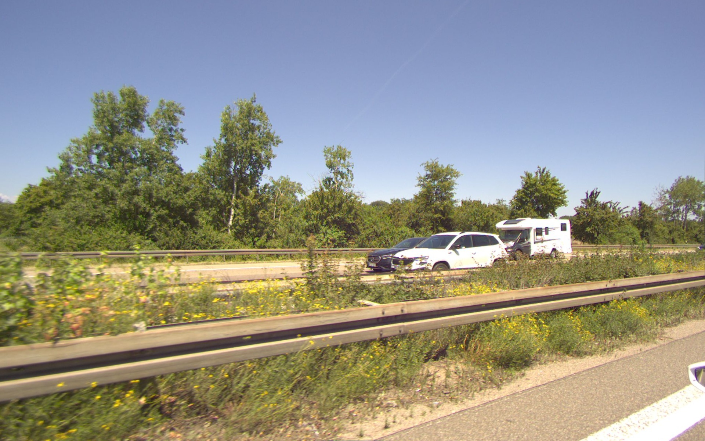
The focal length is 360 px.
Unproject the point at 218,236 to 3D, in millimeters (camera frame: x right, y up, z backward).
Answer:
(-8932, -841, -23678)

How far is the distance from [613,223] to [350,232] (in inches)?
1685

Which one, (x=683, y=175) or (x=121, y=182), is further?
(x=683, y=175)

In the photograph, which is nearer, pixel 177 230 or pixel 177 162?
pixel 177 230

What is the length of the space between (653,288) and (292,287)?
20.6 feet

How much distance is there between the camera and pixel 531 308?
4.51 meters

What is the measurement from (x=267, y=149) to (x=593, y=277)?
75.8 feet

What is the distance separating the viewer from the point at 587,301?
5.34 m

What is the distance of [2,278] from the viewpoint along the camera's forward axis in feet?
8.08

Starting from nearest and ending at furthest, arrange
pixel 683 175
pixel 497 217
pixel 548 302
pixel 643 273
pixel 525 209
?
pixel 548 302 < pixel 643 273 < pixel 497 217 < pixel 525 209 < pixel 683 175

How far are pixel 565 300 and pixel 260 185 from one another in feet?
76.6

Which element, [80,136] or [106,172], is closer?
[80,136]

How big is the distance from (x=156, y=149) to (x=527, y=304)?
25.3 meters

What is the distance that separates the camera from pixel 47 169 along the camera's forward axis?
20965mm

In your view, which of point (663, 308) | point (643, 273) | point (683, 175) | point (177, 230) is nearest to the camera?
point (663, 308)

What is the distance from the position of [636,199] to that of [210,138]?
6084 centimetres

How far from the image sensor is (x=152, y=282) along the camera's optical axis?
3.07m

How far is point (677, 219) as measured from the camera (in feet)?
208

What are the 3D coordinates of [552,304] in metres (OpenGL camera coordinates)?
(2.59, -1.03, -4.76)

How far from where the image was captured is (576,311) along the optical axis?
5.43 m

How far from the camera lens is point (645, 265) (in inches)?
284

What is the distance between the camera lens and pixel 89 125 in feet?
71.6

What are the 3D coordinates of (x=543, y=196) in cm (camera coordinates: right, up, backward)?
(2125, 290, -4089)
